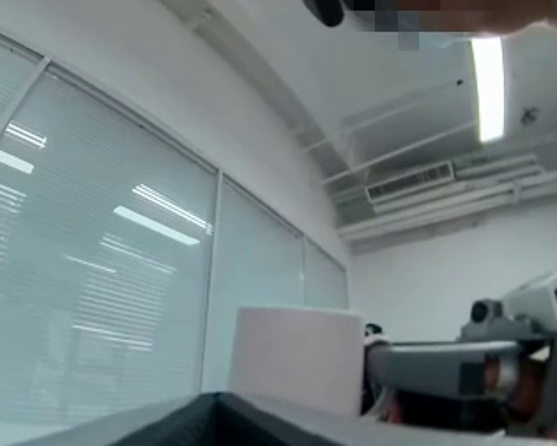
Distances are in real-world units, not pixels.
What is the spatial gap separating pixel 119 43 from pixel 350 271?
3.596m

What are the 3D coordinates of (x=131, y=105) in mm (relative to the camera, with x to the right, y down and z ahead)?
(-779, -698, 1315)

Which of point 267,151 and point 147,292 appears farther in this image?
point 267,151

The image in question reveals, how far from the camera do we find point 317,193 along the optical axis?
339.4 cm

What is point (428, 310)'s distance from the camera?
313.1cm

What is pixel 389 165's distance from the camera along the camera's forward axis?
3.490 m

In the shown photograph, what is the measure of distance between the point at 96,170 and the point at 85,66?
26.40 inches

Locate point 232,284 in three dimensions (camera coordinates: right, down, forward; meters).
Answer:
(-0.278, 0.381, 1.626)

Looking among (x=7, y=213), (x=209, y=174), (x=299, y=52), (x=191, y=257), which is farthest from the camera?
(x=299, y=52)

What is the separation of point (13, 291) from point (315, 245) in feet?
8.750

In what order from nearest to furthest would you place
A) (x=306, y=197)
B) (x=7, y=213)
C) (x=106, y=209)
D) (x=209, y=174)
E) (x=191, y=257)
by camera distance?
(x=7, y=213), (x=106, y=209), (x=191, y=257), (x=209, y=174), (x=306, y=197)

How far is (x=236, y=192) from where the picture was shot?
1942mm

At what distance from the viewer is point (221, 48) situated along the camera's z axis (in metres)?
2.354

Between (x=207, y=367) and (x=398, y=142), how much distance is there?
3.174m

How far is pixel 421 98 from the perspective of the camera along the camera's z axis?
2.713 metres

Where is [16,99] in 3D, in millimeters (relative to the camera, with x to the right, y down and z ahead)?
(-1047, -592, 755)

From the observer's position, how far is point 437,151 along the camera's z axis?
10.660ft

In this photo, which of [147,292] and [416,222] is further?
[416,222]

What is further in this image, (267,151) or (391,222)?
(391,222)

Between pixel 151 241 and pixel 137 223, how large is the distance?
0.370 feet

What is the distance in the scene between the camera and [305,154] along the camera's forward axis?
11.268 feet

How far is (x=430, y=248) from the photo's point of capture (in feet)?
11.530

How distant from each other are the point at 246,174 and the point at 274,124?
3.508 ft
